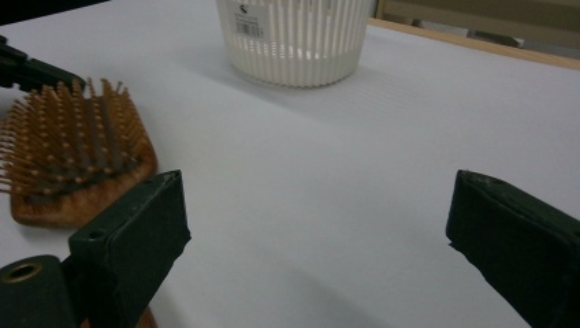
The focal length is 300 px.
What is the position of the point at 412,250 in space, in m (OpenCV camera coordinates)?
(0.067, 0.048, 0.162)

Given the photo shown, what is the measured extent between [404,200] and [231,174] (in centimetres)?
11.5

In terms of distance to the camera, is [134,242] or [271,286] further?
[271,286]

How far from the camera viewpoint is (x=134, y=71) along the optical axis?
12.61 inches

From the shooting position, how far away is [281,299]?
0.471 ft

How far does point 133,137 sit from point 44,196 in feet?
0.194

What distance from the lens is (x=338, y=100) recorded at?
276 millimetres

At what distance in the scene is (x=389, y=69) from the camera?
0.323 m

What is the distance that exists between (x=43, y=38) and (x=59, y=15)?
0.343ft

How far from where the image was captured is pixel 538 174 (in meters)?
0.203

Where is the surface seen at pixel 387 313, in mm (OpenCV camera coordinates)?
(46, 70, 138)

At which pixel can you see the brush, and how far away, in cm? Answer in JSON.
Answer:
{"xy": [67, 149], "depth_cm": 18.5}

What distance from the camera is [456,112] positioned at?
260 mm

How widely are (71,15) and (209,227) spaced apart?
492mm

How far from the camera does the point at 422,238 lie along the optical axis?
0.168 metres

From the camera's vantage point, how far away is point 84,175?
0.582 feet

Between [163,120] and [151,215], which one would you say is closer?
[151,215]

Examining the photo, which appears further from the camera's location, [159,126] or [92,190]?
[159,126]
